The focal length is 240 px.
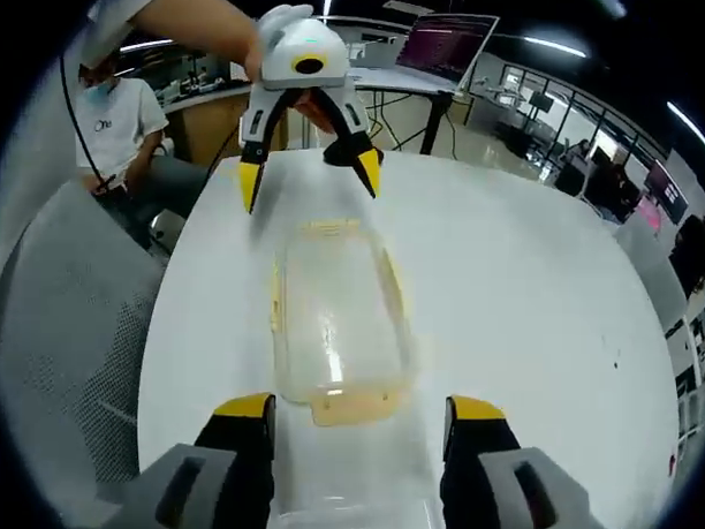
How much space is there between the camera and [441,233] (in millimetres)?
296

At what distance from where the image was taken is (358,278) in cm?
23.5

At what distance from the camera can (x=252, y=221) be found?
0.907 feet

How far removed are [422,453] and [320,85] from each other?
32.8cm

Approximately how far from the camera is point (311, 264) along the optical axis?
0.790 feet

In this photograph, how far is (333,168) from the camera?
37.7cm

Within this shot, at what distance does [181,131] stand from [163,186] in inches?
41.24

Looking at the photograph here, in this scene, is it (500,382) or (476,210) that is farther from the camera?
(476,210)

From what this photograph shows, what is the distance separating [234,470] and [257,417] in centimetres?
3.2

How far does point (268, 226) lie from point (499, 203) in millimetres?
391

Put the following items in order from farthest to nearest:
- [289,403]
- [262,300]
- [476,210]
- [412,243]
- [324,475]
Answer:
[476,210], [412,243], [262,300], [289,403], [324,475]

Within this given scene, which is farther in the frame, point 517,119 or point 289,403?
point 517,119

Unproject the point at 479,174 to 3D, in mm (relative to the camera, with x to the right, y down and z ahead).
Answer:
(277, -201, 454)

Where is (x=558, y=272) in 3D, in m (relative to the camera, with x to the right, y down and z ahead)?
(0.325, 0.007, 0.282)

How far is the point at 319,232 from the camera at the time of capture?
10.74 inches

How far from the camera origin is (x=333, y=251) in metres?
0.255

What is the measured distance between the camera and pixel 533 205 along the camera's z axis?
41.5 cm

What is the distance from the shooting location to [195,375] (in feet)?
0.506

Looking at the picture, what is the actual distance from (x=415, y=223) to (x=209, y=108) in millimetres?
1743

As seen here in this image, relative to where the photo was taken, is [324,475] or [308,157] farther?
[308,157]

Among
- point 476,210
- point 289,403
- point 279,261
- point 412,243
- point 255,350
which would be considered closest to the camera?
point 289,403

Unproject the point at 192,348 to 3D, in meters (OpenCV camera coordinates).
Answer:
(-0.139, 0.071, 0.169)

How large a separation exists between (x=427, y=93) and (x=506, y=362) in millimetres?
483
